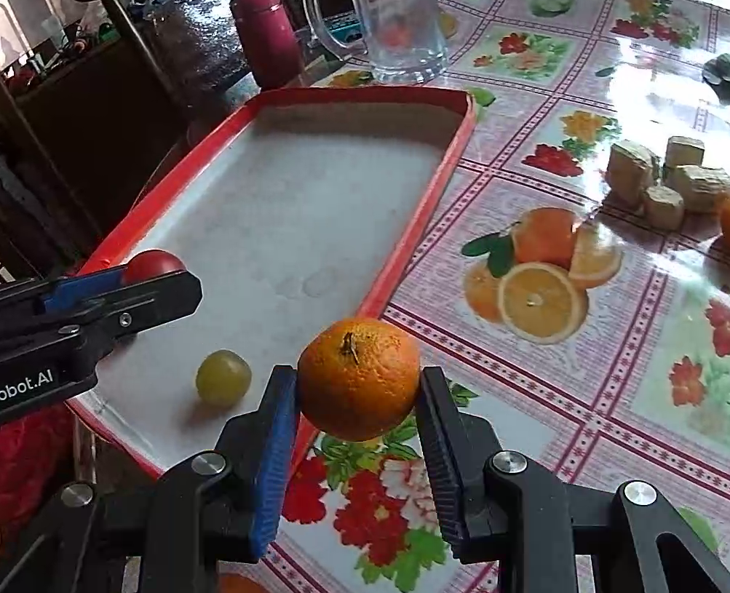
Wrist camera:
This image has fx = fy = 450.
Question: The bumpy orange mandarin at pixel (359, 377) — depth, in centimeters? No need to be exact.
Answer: 11 cm

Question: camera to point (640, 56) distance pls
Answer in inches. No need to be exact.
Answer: 13 in

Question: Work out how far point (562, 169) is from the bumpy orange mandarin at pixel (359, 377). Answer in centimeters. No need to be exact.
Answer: 23 cm

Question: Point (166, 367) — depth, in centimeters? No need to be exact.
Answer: 23 cm

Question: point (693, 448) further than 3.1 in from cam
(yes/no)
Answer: Yes

